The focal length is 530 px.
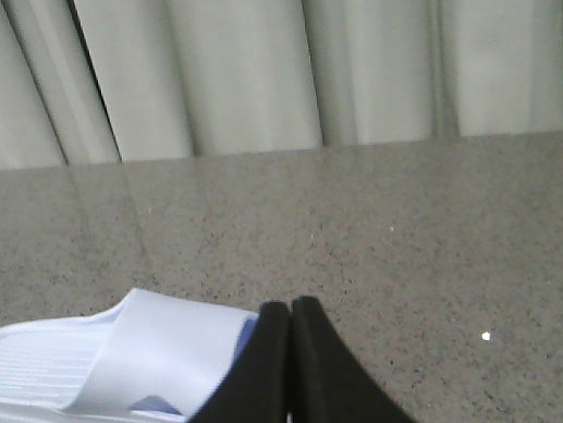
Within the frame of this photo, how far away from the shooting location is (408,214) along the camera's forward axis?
0.506 meters

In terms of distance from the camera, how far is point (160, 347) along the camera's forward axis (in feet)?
1.036

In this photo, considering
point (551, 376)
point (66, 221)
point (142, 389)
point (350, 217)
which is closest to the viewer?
point (142, 389)

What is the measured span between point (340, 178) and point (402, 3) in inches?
7.85

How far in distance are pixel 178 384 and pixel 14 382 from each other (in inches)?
4.63

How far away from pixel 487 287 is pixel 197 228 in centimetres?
27.3

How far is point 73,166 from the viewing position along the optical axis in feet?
2.308

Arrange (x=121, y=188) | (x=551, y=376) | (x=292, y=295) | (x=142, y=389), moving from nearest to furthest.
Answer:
(x=142, y=389)
(x=551, y=376)
(x=292, y=295)
(x=121, y=188)

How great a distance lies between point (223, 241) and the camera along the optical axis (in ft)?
1.655

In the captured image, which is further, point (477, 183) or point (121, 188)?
point (121, 188)

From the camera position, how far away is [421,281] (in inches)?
16.49

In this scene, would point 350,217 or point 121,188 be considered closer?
point 350,217

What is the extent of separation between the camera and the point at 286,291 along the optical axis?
429 mm

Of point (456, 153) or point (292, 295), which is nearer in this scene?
point (292, 295)

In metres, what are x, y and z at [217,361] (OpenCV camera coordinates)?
(-0.037, 0.087, 0.314)

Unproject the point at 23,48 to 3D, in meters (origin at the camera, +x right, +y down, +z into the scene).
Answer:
(-0.314, -0.198, 0.654)

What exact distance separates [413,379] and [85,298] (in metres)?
0.275

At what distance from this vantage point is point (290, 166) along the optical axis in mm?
627

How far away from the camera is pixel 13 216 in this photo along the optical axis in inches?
23.65

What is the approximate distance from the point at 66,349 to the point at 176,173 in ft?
1.022

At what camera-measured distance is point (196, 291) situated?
0.444m

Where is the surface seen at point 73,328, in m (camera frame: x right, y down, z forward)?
(-0.147, 0.082, 0.385)

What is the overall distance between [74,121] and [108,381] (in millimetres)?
470
